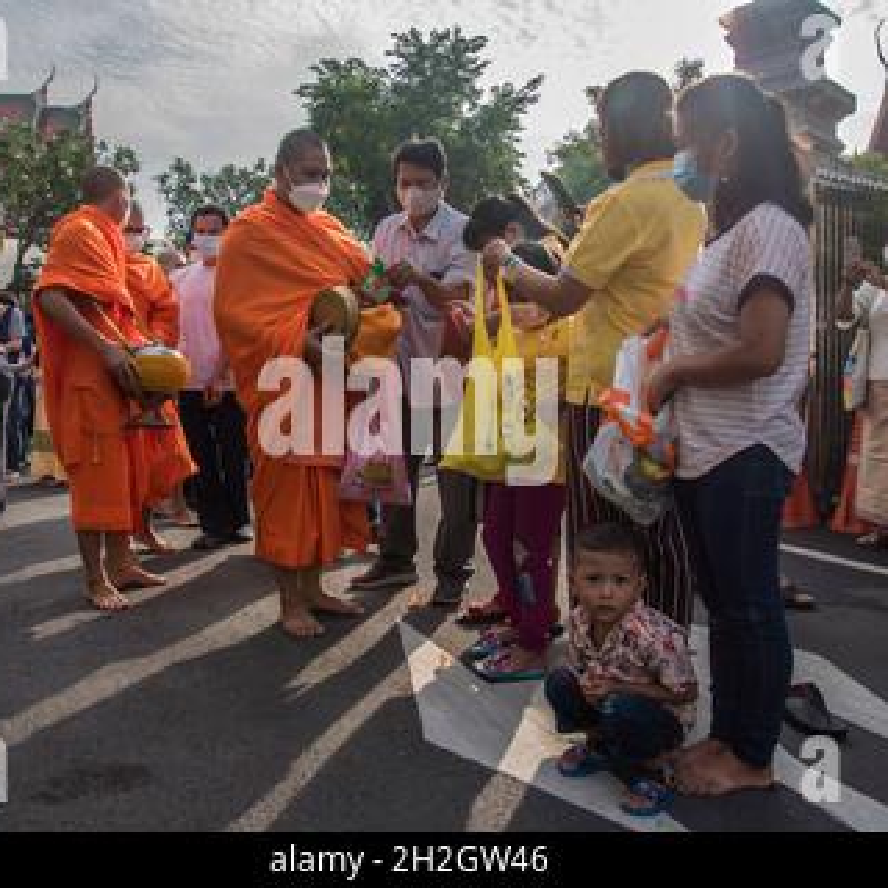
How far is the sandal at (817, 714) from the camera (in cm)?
318.0
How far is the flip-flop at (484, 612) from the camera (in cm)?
431.6
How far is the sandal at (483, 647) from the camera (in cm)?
381.2
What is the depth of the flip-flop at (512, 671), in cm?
357.4
